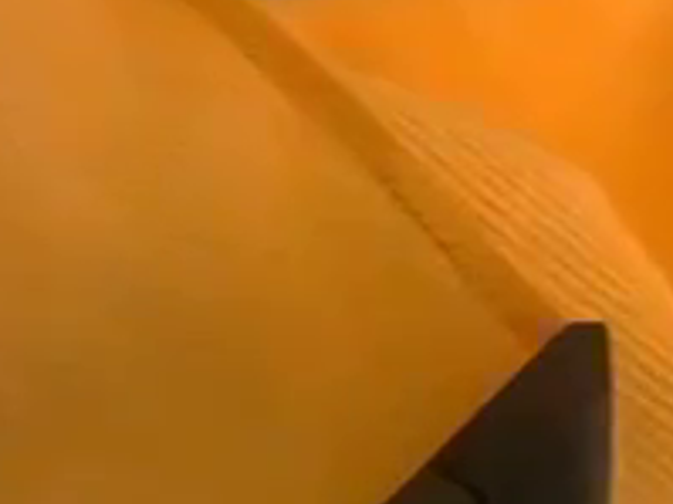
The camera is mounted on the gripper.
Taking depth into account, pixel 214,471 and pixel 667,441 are 51 millimeters apart.
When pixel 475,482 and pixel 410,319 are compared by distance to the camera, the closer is pixel 475,482.
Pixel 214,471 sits 123 millimeters from the camera.
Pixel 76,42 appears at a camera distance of 129 millimeters.
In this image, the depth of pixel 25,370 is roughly 121 millimeters.
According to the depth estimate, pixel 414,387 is 126 millimeters from the camera.
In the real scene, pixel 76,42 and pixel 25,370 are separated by 36 millimeters, point to point.
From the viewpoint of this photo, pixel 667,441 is 128 millimeters away.
